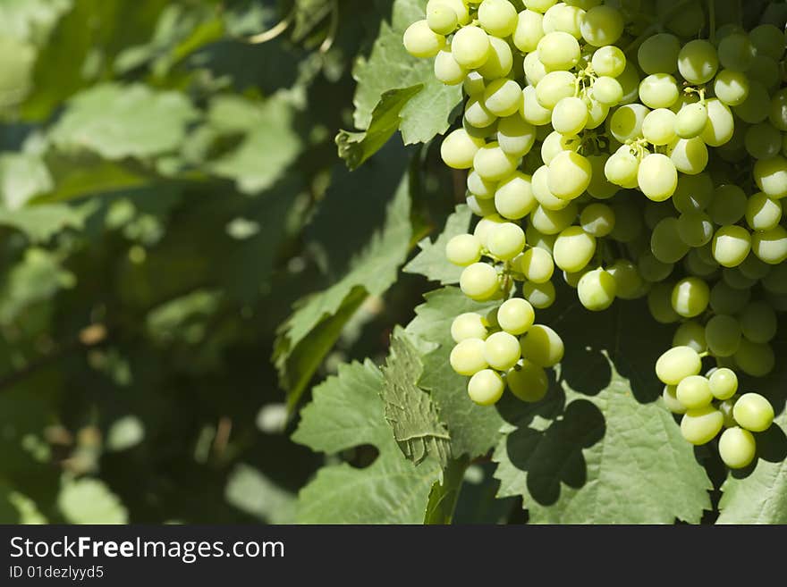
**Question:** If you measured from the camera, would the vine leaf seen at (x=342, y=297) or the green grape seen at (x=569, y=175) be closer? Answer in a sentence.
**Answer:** Of the vine leaf seen at (x=342, y=297) and the green grape seen at (x=569, y=175), the lower depth value goes to the green grape.

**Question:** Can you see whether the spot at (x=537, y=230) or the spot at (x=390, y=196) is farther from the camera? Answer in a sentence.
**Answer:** Between the spot at (x=537, y=230) and the spot at (x=390, y=196), the more distant from the lens is the spot at (x=390, y=196).

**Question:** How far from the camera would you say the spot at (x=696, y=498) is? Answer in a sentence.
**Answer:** The z-distance from the camera to the spot at (x=696, y=498) is 0.534 m.

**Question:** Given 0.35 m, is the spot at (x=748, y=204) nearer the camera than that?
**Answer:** No.

